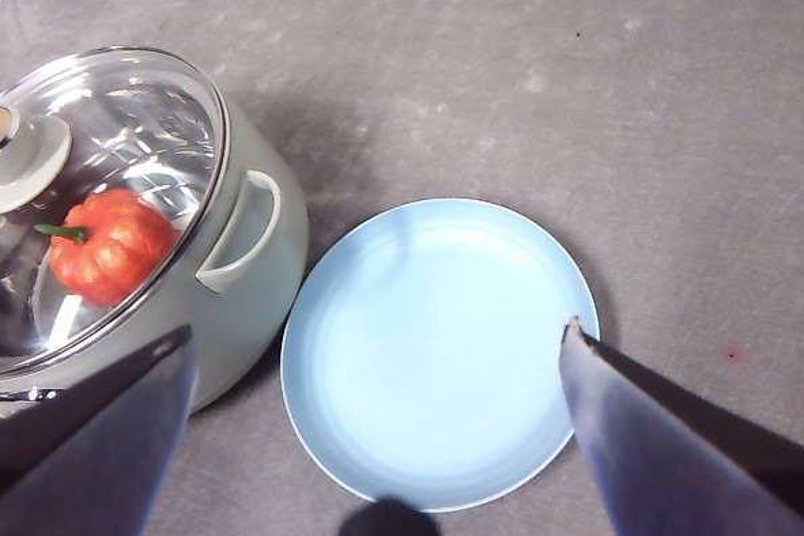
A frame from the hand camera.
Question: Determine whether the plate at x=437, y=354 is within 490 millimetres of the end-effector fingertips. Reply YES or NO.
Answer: YES

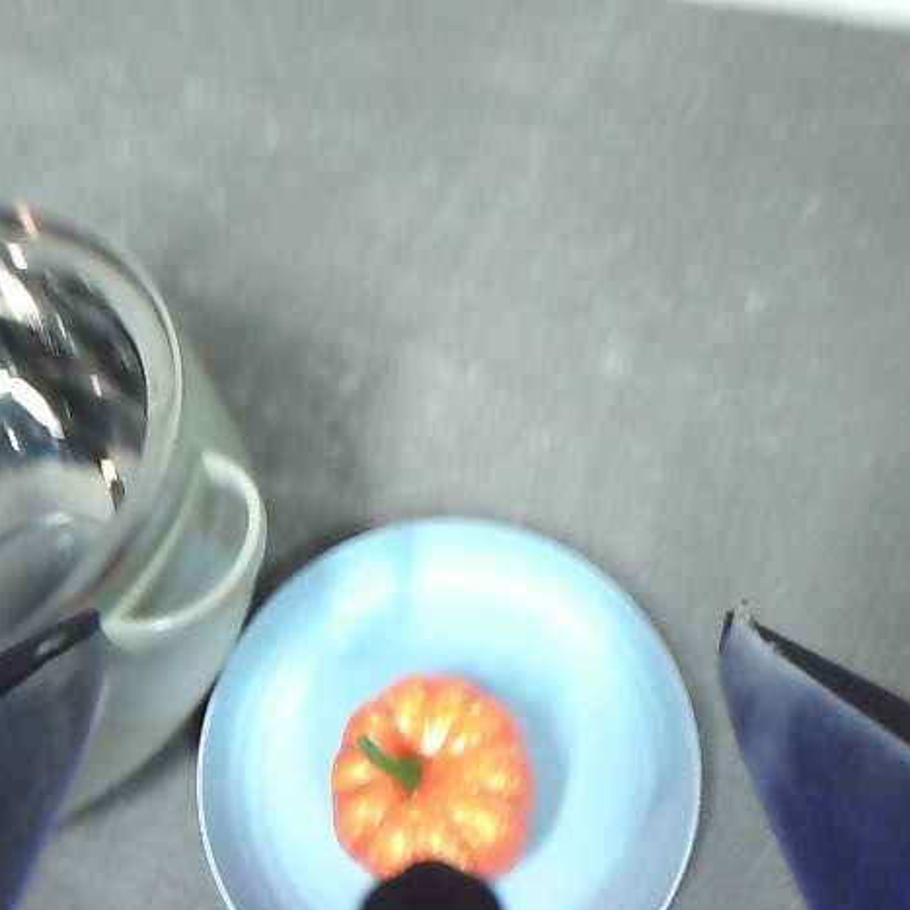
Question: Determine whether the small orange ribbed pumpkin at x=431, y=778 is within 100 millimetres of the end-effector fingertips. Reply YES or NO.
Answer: NO

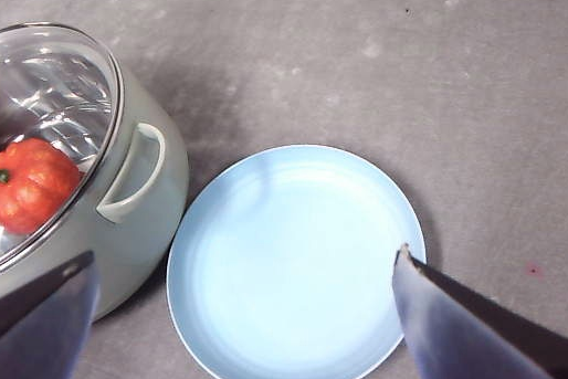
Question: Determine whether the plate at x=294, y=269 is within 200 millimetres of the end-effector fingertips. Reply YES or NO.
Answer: NO

